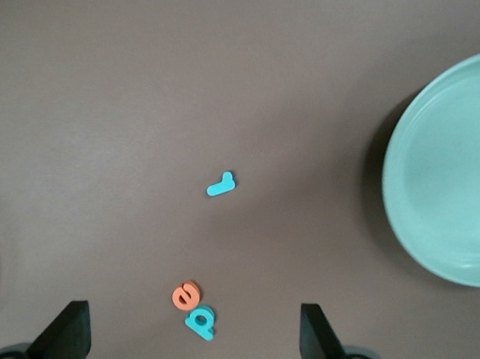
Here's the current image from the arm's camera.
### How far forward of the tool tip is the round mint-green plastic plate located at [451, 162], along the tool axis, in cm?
Roughly 15.7 centimeters ahead of the tips.

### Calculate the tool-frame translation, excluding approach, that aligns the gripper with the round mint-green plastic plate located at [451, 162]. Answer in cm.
Shift 21.3 centimeters to the right and 5.7 centimeters up.

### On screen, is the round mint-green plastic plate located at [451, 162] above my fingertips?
Yes.

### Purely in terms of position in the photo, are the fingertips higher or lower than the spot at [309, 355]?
In the photo, the fingertips appear higher than the spot at [309, 355].

